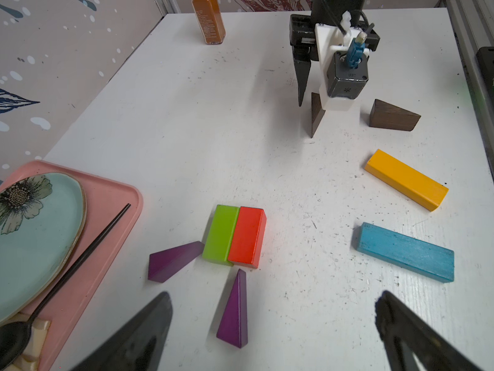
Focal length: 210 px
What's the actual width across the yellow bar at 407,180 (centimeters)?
approximately 3.3 centimeters
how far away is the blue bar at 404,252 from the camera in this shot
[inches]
approximately 8.6 inches
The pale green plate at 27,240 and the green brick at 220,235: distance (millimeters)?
approximately 288 millimeters
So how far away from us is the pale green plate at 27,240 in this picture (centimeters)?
approximately 28.9 centimeters
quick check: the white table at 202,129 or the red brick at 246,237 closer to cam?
the red brick
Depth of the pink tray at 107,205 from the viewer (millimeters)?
approximately 309 millimeters
